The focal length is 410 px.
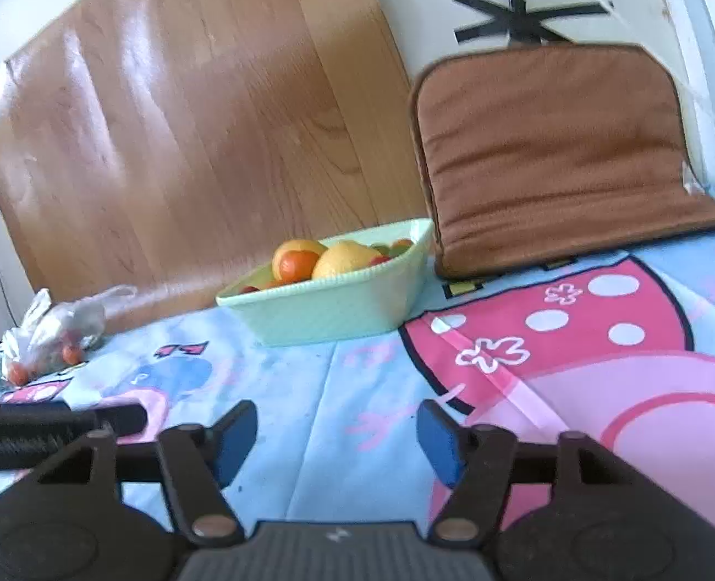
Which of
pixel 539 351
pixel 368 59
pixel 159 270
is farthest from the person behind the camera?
pixel 159 270

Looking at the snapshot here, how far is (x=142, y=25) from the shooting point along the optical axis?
16.63 inches

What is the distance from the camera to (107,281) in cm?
59.9

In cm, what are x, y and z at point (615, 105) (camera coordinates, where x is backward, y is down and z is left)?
(-39.5, -23.1, -32.0)

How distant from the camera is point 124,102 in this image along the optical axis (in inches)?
18.50

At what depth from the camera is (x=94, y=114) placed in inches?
18.95

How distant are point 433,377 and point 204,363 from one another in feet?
0.706

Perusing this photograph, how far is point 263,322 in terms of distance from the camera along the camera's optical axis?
1.036ft

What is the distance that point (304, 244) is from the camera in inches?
15.29

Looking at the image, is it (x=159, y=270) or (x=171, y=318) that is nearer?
(x=171, y=318)

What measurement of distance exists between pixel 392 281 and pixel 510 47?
0.344 metres

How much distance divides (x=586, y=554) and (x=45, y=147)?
0.773m

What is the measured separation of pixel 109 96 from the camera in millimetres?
467

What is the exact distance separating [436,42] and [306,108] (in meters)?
0.178

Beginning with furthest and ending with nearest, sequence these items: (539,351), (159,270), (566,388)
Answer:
(159,270) > (539,351) > (566,388)

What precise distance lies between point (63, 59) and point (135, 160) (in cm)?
23.9

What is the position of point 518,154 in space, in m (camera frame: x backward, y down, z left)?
(-0.439, -0.160, -0.190)

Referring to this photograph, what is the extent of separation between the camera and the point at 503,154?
1.451 feet

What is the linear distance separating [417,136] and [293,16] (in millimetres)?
209

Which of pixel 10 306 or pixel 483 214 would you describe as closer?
pixel 483 214

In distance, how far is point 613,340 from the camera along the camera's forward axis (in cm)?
19.8

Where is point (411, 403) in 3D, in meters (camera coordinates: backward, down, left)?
(-0.209, 0.059, -0.029)

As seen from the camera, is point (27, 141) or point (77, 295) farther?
point (77, 295)
